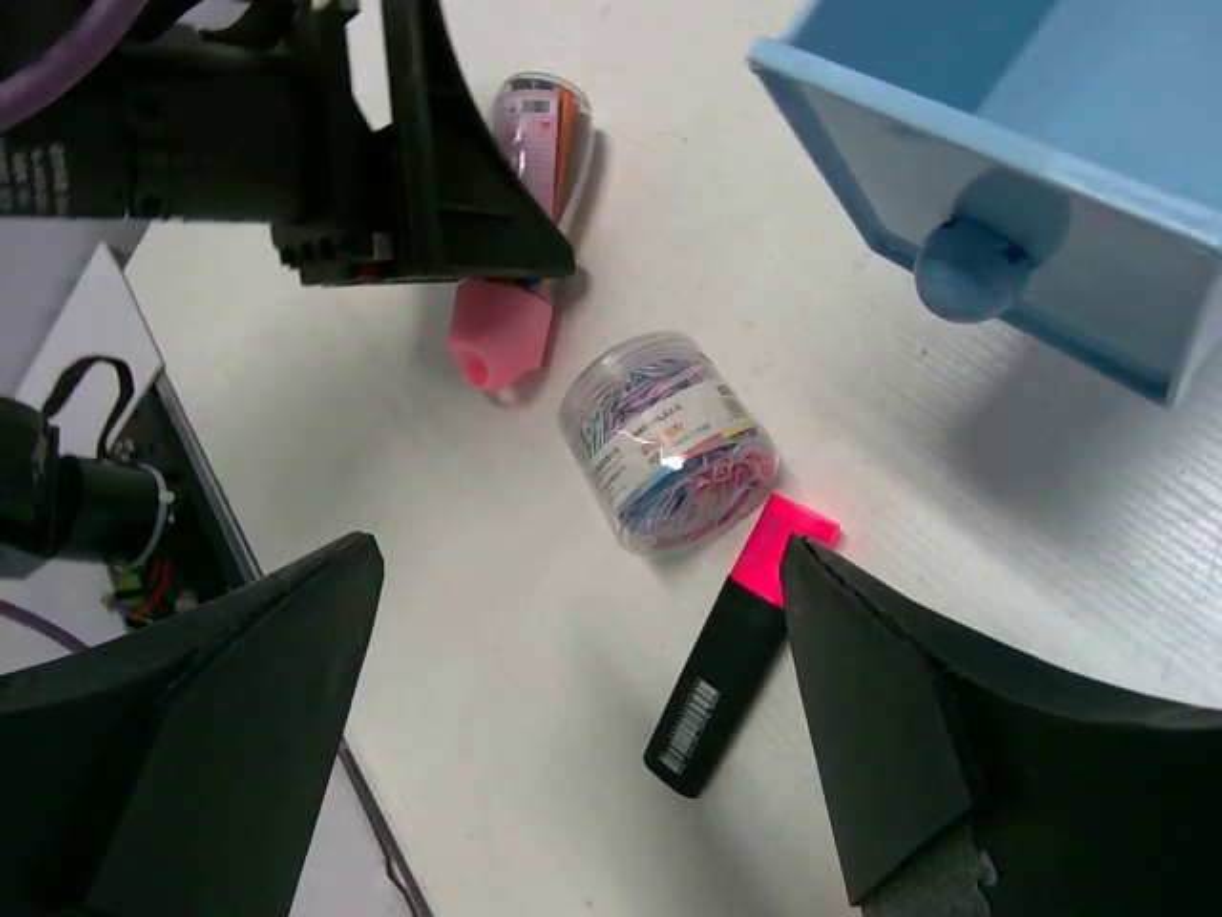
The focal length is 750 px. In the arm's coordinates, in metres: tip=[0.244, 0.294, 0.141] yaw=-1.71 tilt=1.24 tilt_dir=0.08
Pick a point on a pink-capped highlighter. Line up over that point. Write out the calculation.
Pink-capped highlighter: pixel (724, 661)
Going straight down, the gripper lands at: (797, 609)
Error right in the picture ≈ -0.022 m
Error up in the picture ≈ -0.017 m
Picture right, in the arm's axes = (cos(yaw), sin(yaw)) = (cos(-1.71), sin(-1.71)) = (-0.139, -0.990)
Picture up, in the arm's axes = (-sin(yaw), cos(yaw)) = (0.990, -0.139)
Move = error right * picture right + error up * picture up = -0.022 * (-0.139, -0.990) + (-0.017) * (0.990, -0.139) = (-0.014, 0.024) m
New position = tip + move = (0.244, 0.294) + (-0.014, 0.024) = (0.230, 0.318) m
Length of the move = sqrt((-0.014)^2 + 0.024^2) = 0.028 m
Already lined up (within 0.02 m)? 0.028 >= 0.02, so no
